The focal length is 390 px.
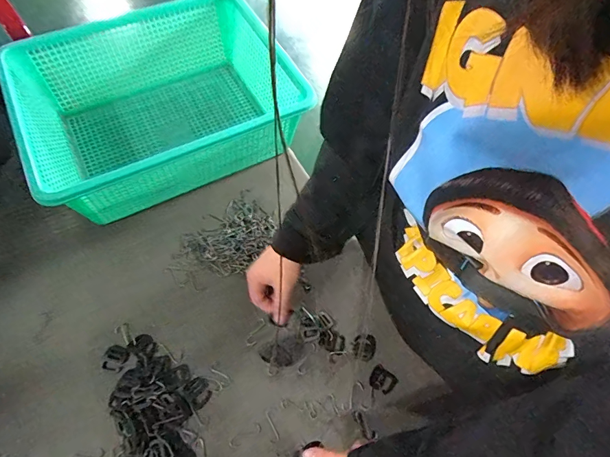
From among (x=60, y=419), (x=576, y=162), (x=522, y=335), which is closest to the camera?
(x=576, y=162)

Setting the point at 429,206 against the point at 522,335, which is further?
the point at 522,335

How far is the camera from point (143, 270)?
552 mm

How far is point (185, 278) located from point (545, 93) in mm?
485

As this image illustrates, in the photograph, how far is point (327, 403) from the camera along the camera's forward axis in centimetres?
47.4

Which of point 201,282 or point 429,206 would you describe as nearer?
point 429,206

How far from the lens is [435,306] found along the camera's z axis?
340mm

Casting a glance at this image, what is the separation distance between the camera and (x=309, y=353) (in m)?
0.50

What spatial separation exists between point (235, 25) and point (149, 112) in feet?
0.73

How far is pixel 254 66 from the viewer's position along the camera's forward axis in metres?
0.77

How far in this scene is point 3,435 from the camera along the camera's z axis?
17.35 inches

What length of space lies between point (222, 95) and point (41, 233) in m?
0.40

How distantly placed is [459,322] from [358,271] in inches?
9.05

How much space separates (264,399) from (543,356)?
308mm

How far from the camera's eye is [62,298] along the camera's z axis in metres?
0.53

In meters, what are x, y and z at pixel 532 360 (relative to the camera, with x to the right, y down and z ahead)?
(0.178, 0.104, 0.307)

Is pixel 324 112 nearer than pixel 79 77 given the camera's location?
Yes

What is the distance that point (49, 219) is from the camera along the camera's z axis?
1.881ft

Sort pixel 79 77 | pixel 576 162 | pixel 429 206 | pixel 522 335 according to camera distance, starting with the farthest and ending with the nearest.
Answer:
1. pixel 79 77
2. pixel 522 335
3. pixel 429 206
4. pixel 576 162

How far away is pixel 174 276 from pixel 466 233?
0.41 metres

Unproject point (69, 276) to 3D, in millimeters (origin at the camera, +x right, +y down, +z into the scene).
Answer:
(-326, 67, 544)

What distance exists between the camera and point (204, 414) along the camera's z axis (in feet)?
1.51

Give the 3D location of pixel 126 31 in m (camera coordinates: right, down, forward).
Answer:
(-0.285, -0.314, 0.623)
